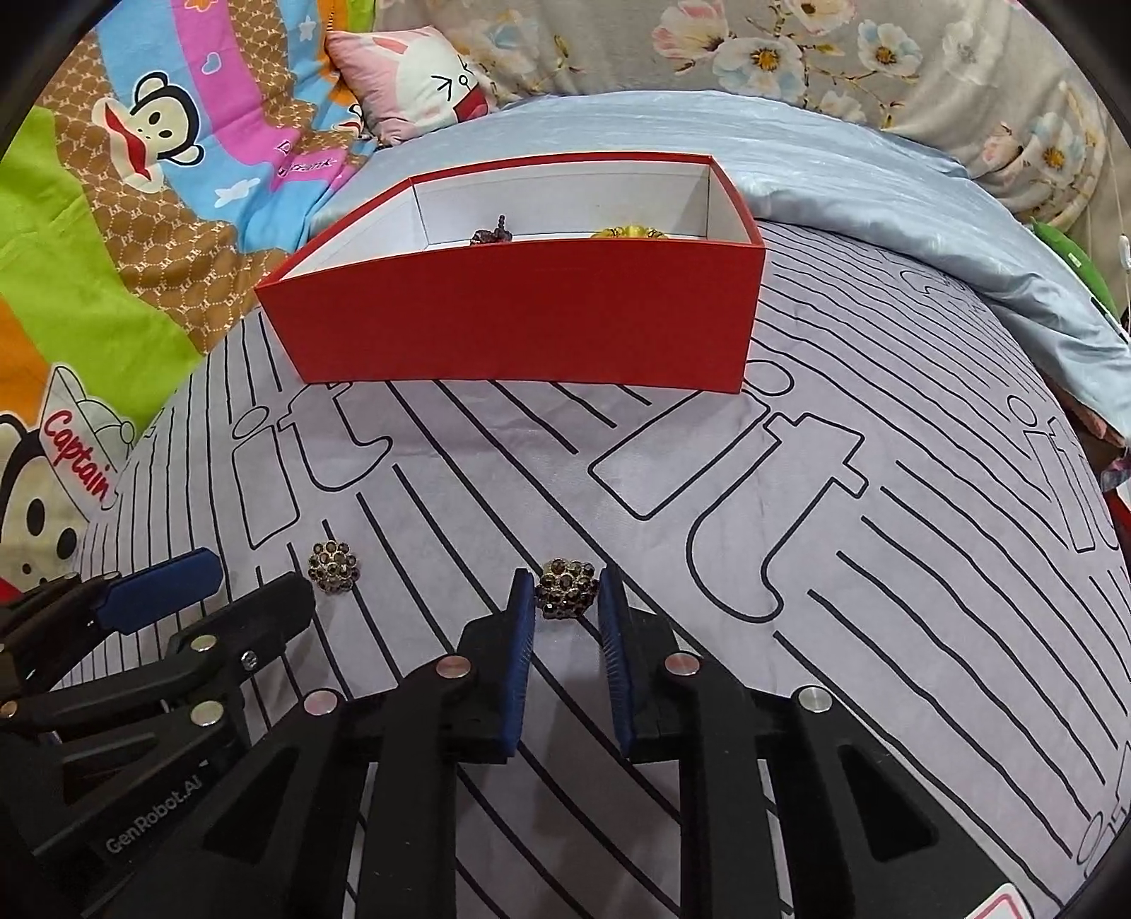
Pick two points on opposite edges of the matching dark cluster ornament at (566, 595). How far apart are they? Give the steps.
Real span ≈ 1.7 cm
Endpoints: (566, 560), (566, 618)
Apparent span = 618 - 560 = 58 px
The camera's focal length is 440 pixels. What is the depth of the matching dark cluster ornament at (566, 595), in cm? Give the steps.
Distance = focal length * real span / apparent span = 440 * 1.7 / 58 = 12.9 cm
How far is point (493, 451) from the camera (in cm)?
16.4
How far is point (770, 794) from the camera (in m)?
0.08
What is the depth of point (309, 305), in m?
0.17
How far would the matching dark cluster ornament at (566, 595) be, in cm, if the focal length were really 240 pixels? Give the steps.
Distance = focal length * real span / apparent span = 240 * 1.7 / 58 = 7.0 cm
